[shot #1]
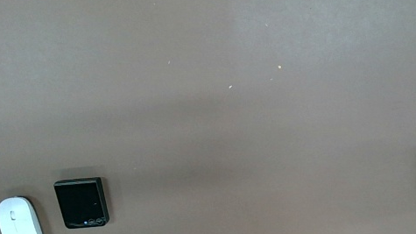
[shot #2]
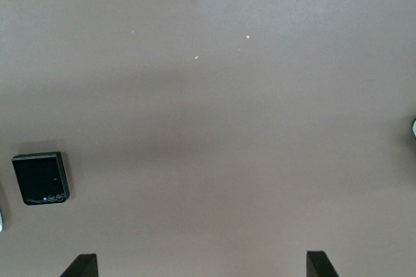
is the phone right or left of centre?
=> left
